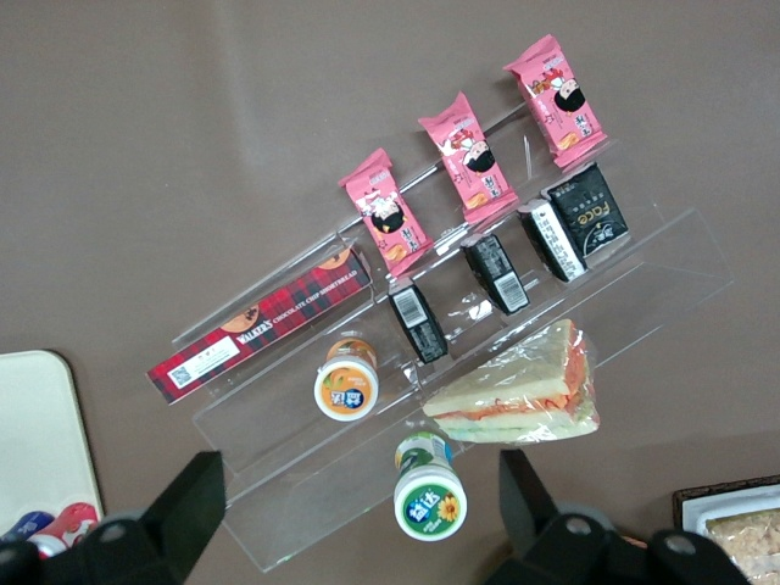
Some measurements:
Physically, the plastic-wrapped triangular sandwich located at x=529, y=395 is about 12.3 centimeters in length.
The plastic-wrapped triangular sandwich located at x=529, y=395 lies at roughly 33.3 centimeters from the camera.
The plastic-wrapped triangular sandwich located at x=529, y=395 measures 7.6 centimeters across.
